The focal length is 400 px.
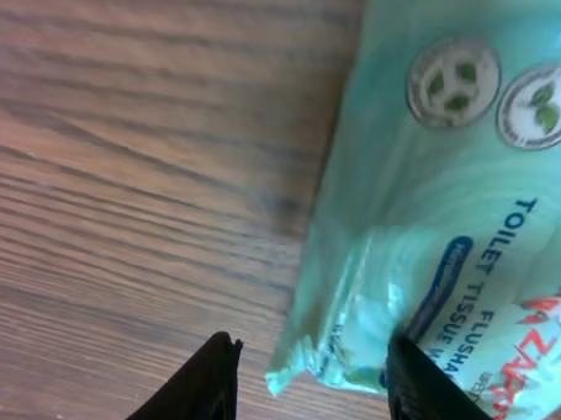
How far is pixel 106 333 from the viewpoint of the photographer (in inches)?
6.10

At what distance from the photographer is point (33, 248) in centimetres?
13.8

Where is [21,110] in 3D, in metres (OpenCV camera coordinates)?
(-0.066, -0.026, 0.109)

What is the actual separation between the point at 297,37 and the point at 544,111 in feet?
0.161

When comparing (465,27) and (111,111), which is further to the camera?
(111,111)

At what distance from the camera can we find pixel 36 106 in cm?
10.7

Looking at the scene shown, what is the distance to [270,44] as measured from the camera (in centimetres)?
8.4

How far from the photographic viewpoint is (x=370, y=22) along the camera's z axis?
0.076 metres

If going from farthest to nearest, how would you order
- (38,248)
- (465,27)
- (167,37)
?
1. (38,248)
2. (167,37)
3. (465,27)

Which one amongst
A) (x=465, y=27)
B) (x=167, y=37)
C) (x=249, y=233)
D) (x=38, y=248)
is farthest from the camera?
(x=38, y=248)

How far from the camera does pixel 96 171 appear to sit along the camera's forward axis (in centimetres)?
11.4

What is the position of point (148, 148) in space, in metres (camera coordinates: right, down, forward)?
(-0.033, -0.016, 0.106)

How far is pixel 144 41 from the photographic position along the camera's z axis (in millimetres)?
91

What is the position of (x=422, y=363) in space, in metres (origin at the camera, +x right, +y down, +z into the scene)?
(0.027, 0.030, 0.074)

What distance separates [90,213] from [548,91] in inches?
4.69

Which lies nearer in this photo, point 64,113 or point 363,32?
point 363,32

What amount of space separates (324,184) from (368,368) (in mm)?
49

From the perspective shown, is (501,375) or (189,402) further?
(501,375)

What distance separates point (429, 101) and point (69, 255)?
120mm

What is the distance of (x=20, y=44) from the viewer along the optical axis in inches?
3.89

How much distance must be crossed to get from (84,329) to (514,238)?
14.9 centimetres

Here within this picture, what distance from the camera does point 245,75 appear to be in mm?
89

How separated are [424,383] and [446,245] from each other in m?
0.028
